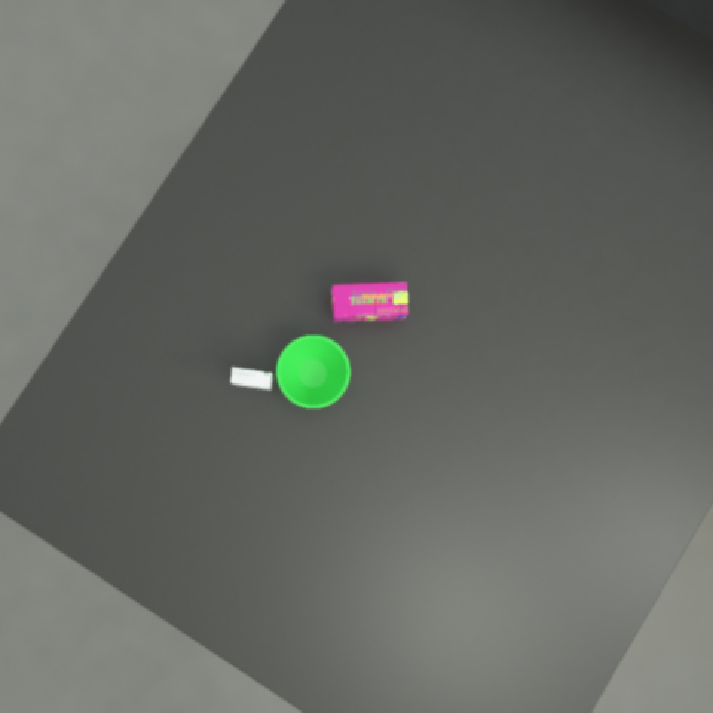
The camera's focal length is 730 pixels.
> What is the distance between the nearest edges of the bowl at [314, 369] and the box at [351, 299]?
3 centimetres.
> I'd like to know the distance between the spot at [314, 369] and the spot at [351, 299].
12 centimetres.
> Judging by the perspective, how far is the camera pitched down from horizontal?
83 deg.
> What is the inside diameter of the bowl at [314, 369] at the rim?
10 centimetres.
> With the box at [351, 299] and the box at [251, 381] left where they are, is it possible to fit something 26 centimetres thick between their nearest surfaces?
No.
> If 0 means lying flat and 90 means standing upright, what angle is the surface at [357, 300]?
0 deg.
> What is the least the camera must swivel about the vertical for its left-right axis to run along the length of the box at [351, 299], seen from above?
3 deg.
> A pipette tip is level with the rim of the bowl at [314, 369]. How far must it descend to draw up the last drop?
4 centimetres.
